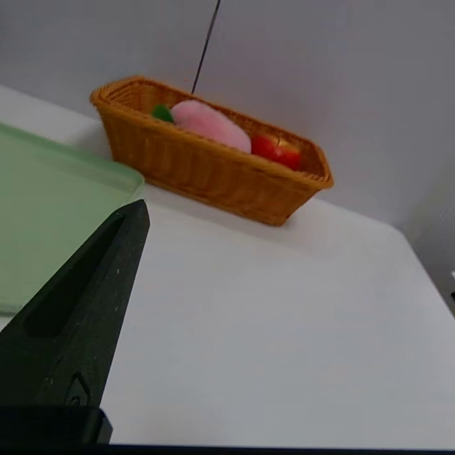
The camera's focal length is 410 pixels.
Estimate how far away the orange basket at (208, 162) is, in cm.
45.4
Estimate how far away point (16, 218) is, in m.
0.346
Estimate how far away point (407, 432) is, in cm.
30.0
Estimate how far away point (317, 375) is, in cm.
32.0
